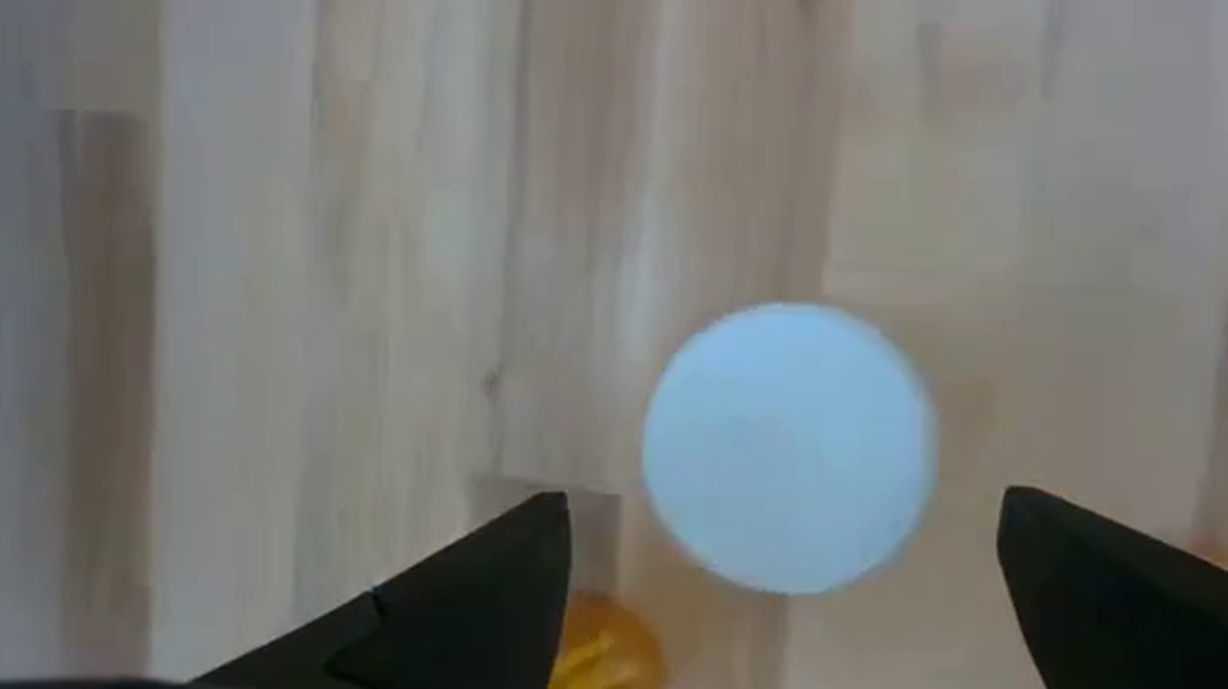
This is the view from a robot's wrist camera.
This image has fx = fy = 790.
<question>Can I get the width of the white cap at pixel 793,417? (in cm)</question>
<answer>4.3 centimetres</answer>
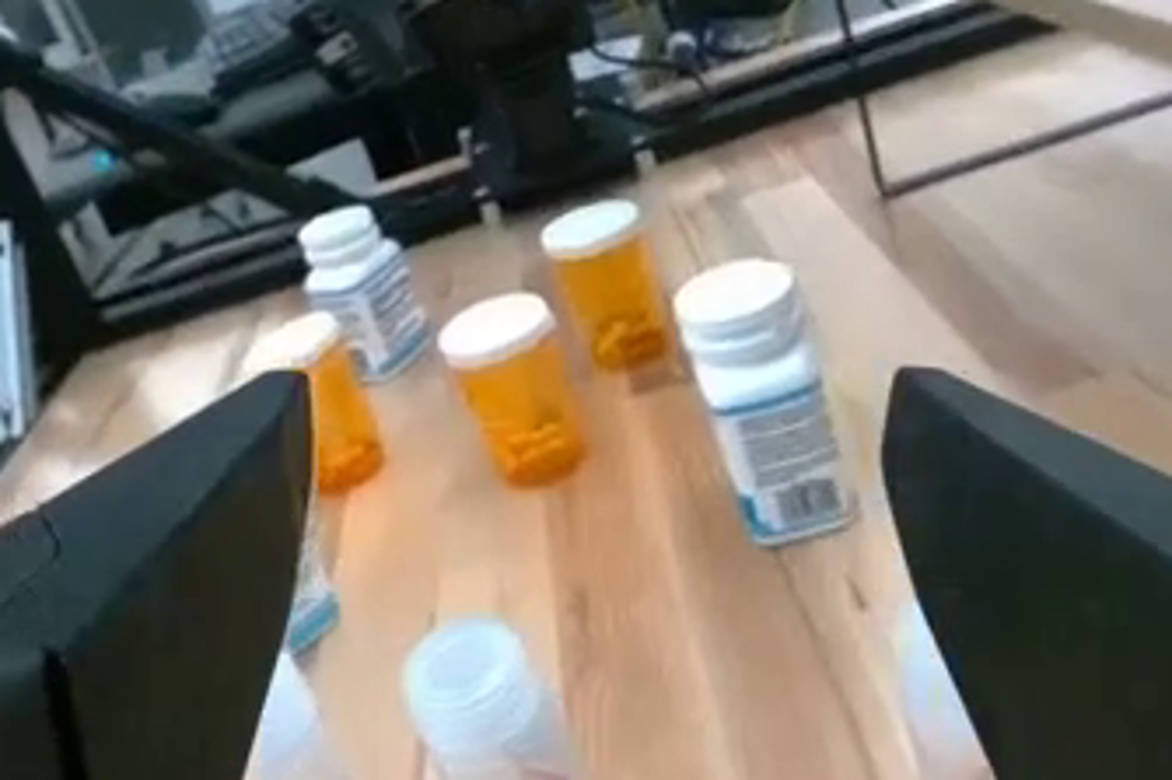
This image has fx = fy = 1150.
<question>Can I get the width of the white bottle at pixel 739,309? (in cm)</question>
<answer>3.3 centimetres</answer>
